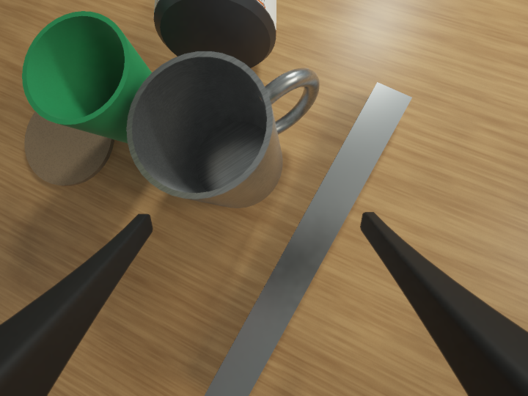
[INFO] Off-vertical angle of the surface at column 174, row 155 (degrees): 0°
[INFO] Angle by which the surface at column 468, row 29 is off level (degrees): 0°
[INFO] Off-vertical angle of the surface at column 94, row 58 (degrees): 7°
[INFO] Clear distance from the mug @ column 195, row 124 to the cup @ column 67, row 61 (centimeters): 1.1 cm
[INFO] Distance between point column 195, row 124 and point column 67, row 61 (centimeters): 8.7 cm
